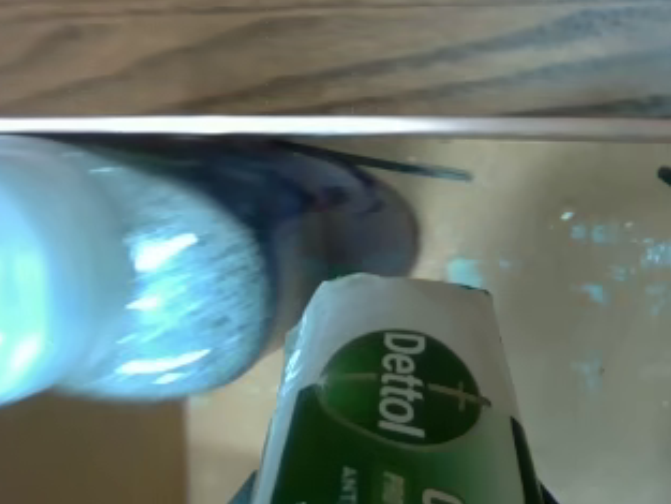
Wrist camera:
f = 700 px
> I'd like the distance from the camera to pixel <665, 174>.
about 18.2 centimetres
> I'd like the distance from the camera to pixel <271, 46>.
about 22.8 centimetres
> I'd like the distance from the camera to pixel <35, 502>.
about 19.5 centimetres
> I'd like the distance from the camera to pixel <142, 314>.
about 12.3 centimetres
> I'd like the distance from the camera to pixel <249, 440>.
about 24.8 centimetres
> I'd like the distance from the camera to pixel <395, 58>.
about 21.1 centimetres
